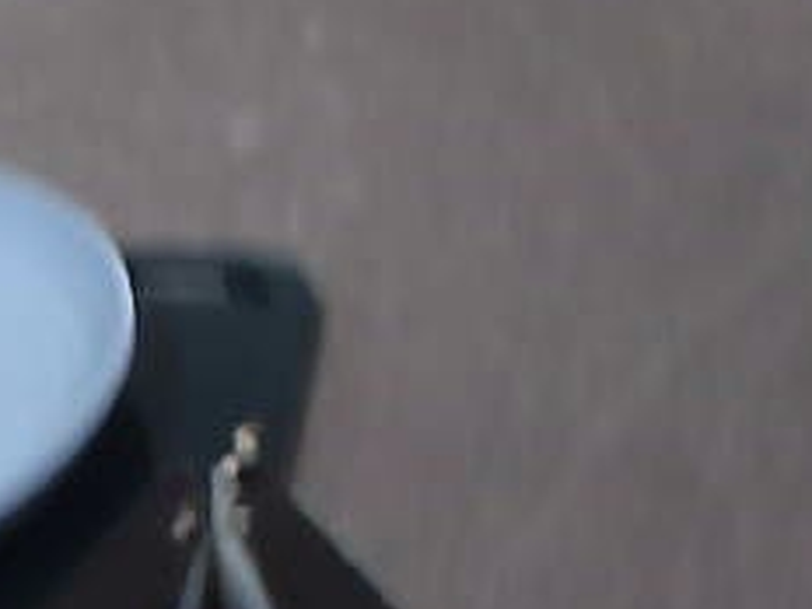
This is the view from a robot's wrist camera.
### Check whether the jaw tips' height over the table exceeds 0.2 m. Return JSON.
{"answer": false}

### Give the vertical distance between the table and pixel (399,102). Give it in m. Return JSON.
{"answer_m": 0.000}

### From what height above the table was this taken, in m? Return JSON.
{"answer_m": 0.261}

